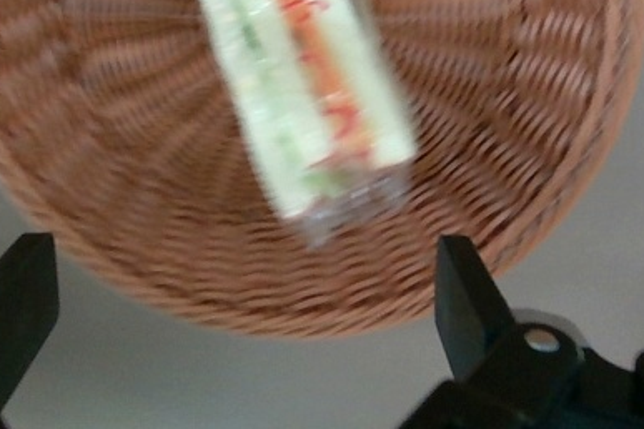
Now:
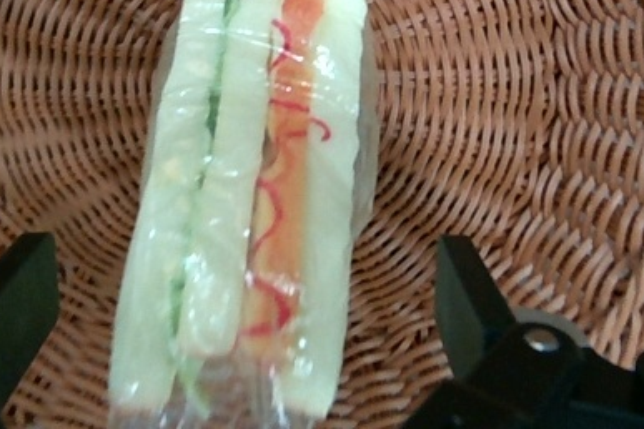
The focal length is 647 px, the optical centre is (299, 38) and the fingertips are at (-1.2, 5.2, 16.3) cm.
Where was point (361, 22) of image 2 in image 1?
out of view
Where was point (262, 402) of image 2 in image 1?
[368, 167]
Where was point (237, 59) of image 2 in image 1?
out of view
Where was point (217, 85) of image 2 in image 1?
[244, 20]
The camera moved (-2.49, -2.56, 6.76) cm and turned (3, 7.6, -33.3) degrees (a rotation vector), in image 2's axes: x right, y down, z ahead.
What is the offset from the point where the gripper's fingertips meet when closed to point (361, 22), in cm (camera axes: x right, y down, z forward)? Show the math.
Match in image 1: out of view, so can't triangulate
Depth by eye ≈ 17.3 cm
Right of the camera = (x − centre x) × depth / focal length = (361 − 299) × 17.3 / 647 = 1.7 cm
Down from the camera = (y − centre y) × depth / focal length = (22 − 38) × 17.3 / 647 = -0.4 cm
From the fingertips = (right, down, depth) − fingertips = (1.7, -0.4, 17.3) − (-1.2, 5.2, 16.3) = (2.9, -5.6, 1.0) cm
Between the fingers? no
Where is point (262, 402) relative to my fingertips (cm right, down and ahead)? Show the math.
Match in image 1: (368, 167)
Lens distortion: small
Corrected for the turn = (368, 167) rotated by (-3, -7.6, 33.3) degrees = (194, 194)
Shift in y = 194 − 402 = -208 px
Pixels from centre = 194 − 38 = 156 px
Depth = (focal length × move down − pixels from centre × move ahead) / shift = (647 × (-2.56) − 156 × 6.76) / (-208) = (-1656.32 − 1054.56) / (-208) = -2710.88 / (-208) = 13.0 cm
Right of the camera = (x − centre x) × depth / focal length = (262 − 299) × 13.0 / 647 = -0.7 cm
Down from the camera = (y − centre y) × depth / focal length = (402 − 38) × 13.0 / 647 = 7.3 cm
From the fingertips = (right, down, depth) − fingertips = (-0.7, 7.3, 13.0) − (-1.2, 5.2, 16.3) = (0.5, 2.1, -3.3) cm
Between the fingers? maybe
